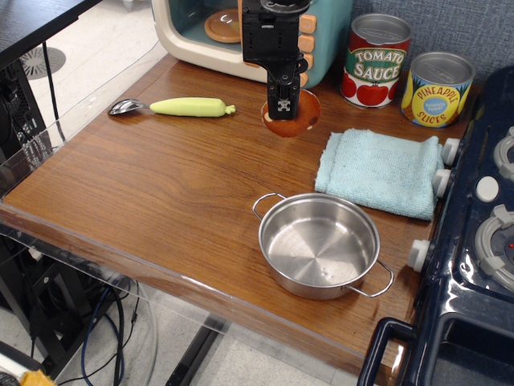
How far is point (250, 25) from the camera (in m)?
0.40
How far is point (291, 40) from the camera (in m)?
0.41
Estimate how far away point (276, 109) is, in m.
0.46
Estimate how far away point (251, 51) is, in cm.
41.6
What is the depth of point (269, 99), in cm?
43.6
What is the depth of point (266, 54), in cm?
41.7
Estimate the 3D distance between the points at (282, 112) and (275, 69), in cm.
5.6
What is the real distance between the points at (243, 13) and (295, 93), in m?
0.08
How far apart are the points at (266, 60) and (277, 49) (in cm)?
1.4
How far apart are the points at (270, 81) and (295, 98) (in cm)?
2.9
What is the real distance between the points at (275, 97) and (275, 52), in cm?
3.9
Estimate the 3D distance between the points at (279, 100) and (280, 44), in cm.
4.7
